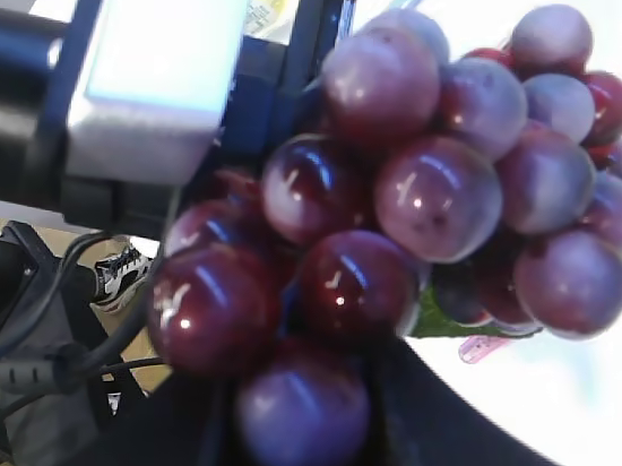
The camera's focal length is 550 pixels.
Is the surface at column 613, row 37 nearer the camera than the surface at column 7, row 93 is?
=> No.
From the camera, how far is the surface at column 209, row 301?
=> 7.7 centimeters.
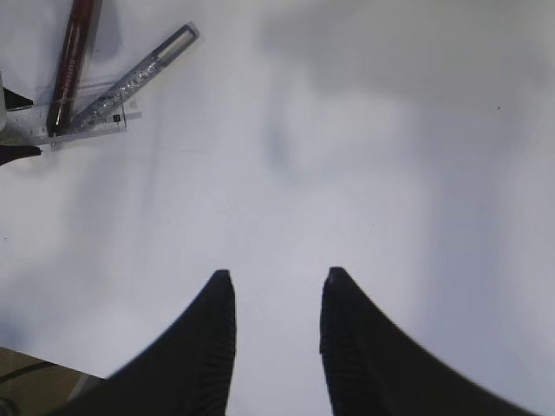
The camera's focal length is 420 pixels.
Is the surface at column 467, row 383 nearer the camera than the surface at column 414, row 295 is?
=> Yes.
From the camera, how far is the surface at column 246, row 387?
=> 34.4 centimeters.
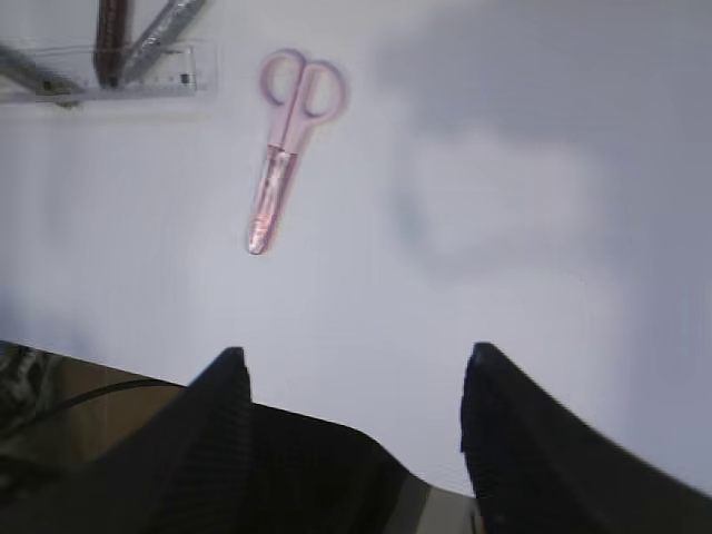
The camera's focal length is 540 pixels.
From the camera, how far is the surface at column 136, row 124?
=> 35.6 centimeters.
